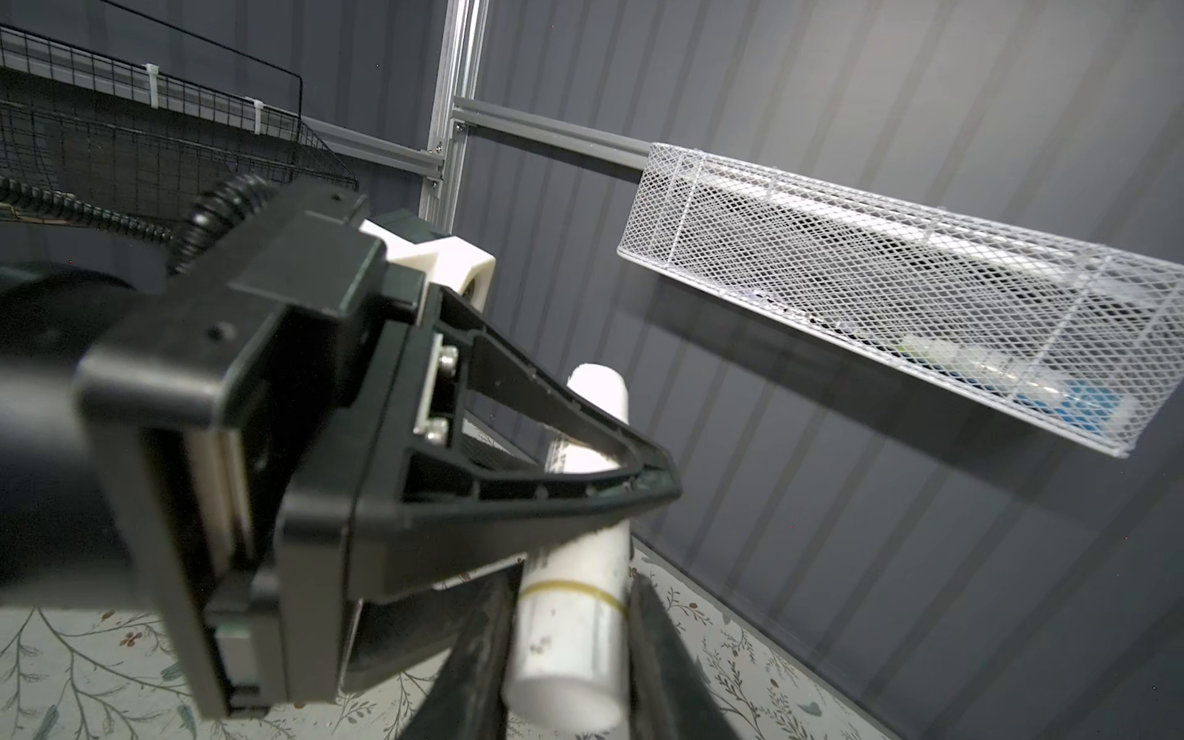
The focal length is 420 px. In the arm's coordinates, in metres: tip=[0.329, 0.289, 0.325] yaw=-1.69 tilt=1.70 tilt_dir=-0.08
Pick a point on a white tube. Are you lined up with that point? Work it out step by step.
White tube: pixel (577, 615)
Going straight down, the gripper lands at: (566, 597)
Error right in the image: about 0.000 m
Error up in the image: about -0.012 m
Image right, in the arm's axes = (cos(yaw), sin(yaw)) = (cos(-1.69), sin(-1.69)) = (-0.119, -0.993)
Image up, in the arm's axes = (-sin(yaw), cos(yaw)) = (0.993, -0.119)
Move = error right * image right + error up * image up = 0.000 * (-0.119, -0.993) + (-0.012) * (0.993, -0.119) = (-0.012, 0.001) m
Target = tip + move = (0.329, 0.289) + (-0.012, 0.001) = (0.317, 0.290) m
Distance to move = sqrt((-0.012)^2 + 0.001^2) = 0.012 m
Lined up (within 0.02 m)? 0.012 < 0.02, so yes
